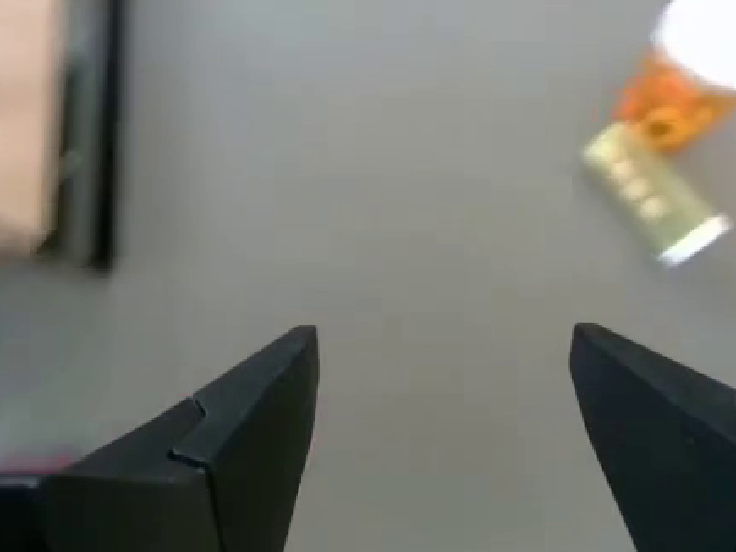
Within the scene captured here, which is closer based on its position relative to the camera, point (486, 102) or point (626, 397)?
point (626, 397)

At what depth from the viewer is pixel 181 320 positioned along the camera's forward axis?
254mm

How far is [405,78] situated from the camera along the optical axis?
0.851ft

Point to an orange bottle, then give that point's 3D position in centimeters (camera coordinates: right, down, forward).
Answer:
(708,63), at (11.9, -7.4, 18.2)

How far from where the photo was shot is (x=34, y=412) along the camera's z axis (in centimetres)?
25.6

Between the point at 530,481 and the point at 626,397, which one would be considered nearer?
the point at 626,397

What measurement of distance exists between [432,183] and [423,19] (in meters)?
0.084

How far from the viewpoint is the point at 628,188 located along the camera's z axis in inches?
9.29

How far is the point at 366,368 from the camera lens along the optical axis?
0.789 ft

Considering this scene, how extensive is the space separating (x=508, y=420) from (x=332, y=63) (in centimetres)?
18.4

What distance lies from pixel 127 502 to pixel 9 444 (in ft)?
0.846

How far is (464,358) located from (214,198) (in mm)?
136

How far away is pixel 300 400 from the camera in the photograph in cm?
9.0

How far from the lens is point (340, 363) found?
242 mm

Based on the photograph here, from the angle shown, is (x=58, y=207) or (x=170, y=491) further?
(x=58, y=207)

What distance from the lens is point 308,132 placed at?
10.28 inches

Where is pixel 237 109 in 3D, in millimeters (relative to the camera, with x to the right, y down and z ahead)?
(-62, -80, 267)

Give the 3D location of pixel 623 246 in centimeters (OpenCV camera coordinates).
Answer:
(11.3, -1.3, 23.5)
